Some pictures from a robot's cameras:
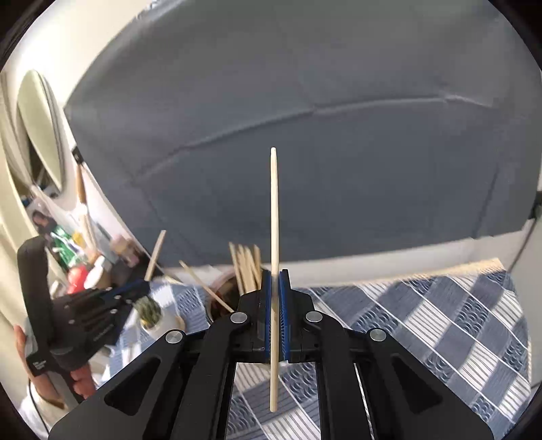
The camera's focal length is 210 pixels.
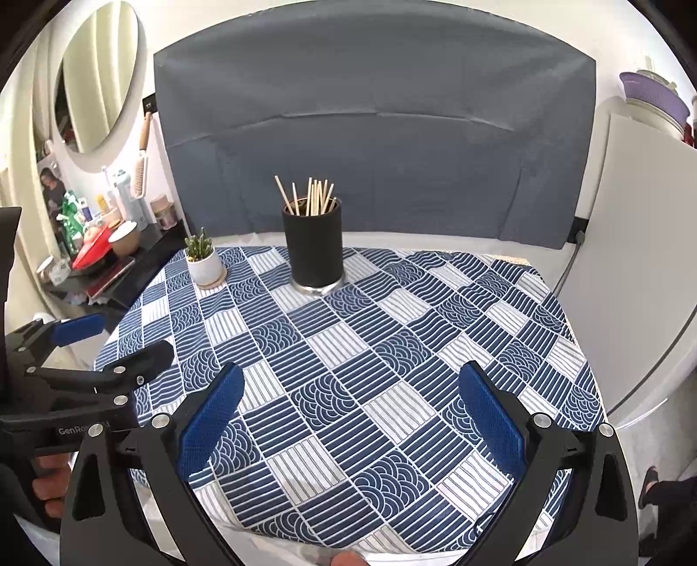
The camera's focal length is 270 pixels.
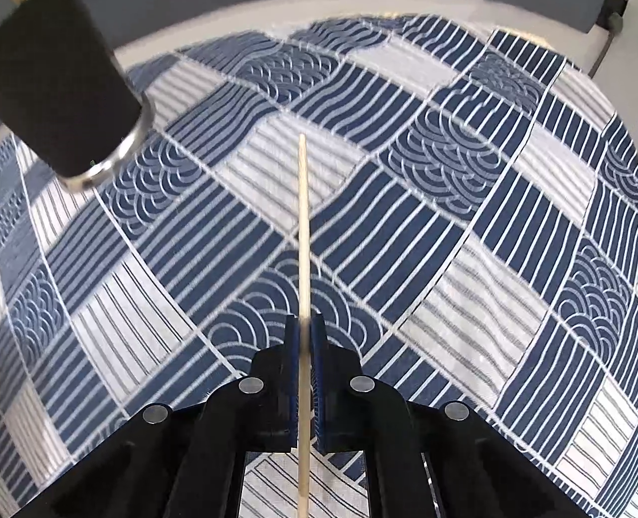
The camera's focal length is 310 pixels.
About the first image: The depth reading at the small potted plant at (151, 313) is 14 inches.
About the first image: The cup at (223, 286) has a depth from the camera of 11 inches.
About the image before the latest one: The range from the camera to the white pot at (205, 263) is 20 inches.
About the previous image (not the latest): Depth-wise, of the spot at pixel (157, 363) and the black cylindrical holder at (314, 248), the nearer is the spot at pixel (157, 363).
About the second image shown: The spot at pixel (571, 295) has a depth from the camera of 26 inches.
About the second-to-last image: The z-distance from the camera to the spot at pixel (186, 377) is 14 inches.
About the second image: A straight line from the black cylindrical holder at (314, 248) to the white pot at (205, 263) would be 10 inches long.
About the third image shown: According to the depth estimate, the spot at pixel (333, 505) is 5 inches from the camera.
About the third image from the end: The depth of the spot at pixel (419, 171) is 10 inches.
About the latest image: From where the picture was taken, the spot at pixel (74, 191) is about 8 inches away.
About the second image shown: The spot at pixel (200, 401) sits 3 inches from the camera.
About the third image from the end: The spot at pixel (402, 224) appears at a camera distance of 13 inches.
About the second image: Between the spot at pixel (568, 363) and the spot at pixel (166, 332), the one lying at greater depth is the spot at pixel (166, 332).
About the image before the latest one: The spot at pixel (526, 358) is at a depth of 15 inches.
